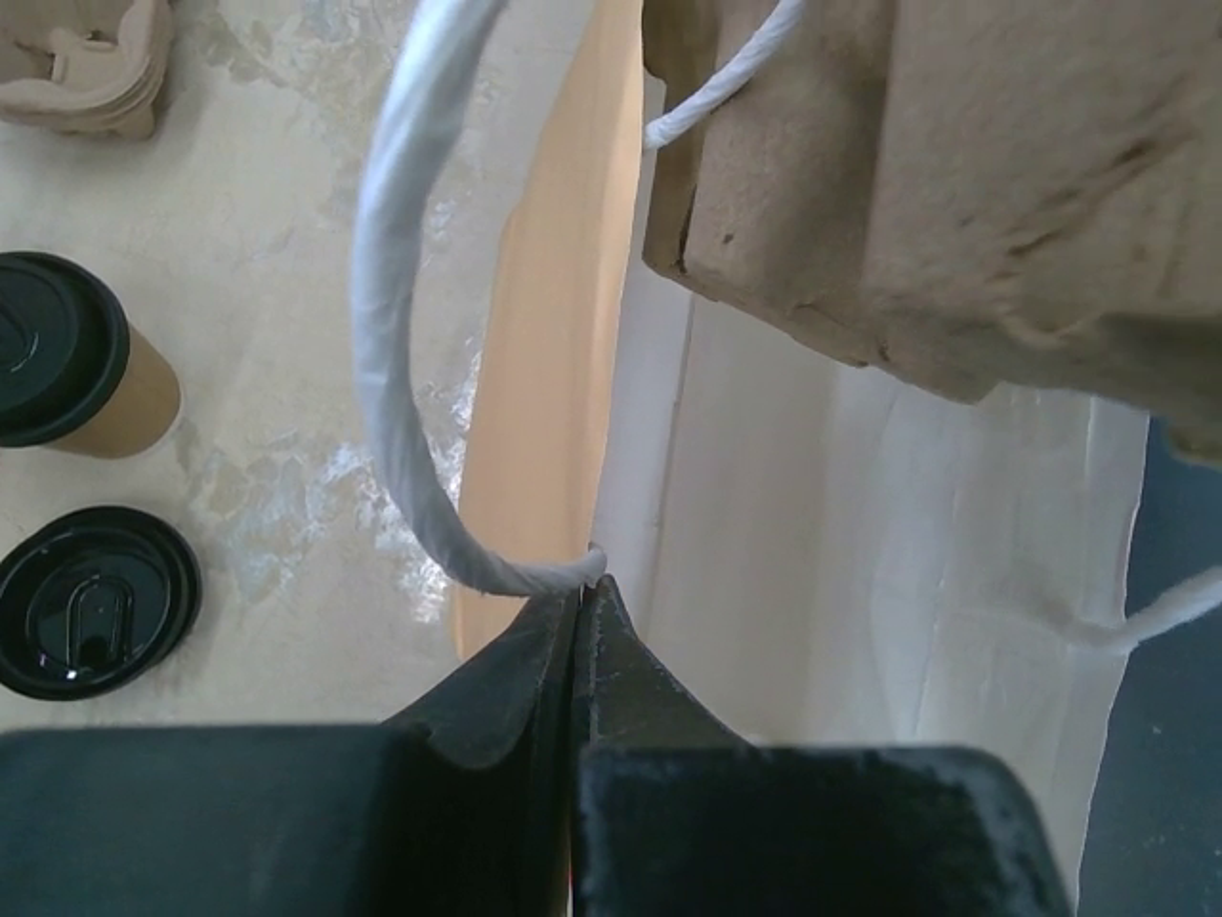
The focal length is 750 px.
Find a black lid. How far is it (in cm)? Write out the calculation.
Location: (100, 593)
Edges: (101, 507), (101, 692)
Size in the image = 692 - 507 = 185 px
Actual size ≈ 9.3 cm
Distance from the camera = focal length * actual size / size in the image = 750 * 9.3 / 185 = 37.7 cm
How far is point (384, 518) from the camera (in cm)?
41.9
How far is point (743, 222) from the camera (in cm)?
11.6
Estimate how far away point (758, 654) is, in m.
0.42
